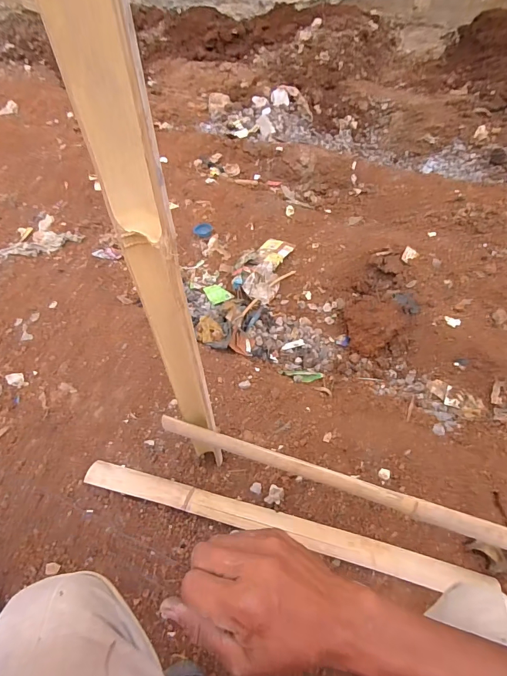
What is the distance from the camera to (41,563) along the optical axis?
2.260 ft

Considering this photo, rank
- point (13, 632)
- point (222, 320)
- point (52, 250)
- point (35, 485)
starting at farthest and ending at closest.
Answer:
point (52, 250) → point (222, 320) → point (35, 485) → point (13, 632)

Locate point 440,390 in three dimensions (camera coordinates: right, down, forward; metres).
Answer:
(0.501, 0.144, 0.990)

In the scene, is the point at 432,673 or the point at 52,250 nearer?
the point at 432,673

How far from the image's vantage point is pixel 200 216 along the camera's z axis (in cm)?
152.3

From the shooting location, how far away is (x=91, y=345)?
1.03 meters

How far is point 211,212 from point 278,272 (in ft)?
1.44

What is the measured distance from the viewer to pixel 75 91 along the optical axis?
0.29 meters

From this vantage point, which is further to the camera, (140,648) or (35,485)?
(35,485)

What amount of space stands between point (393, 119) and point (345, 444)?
75.21 inches

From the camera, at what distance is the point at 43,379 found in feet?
3.18

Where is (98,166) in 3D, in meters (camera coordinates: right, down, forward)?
(-0.129, -0.141, 0.328)

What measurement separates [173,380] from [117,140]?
0.33 metres

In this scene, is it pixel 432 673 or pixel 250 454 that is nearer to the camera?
pixel 432 673

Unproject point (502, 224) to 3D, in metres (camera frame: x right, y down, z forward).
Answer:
(0.883, -0.395, 1.353)

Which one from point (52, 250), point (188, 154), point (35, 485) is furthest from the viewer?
point (188, 154)

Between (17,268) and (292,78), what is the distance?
1.72 meters

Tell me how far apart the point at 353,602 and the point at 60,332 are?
1043mm

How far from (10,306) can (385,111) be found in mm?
2006

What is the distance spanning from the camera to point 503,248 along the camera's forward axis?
49.82 inches

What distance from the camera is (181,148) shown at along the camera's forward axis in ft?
6.14

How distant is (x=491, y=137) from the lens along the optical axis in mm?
1817

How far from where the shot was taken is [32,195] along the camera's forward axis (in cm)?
170.1
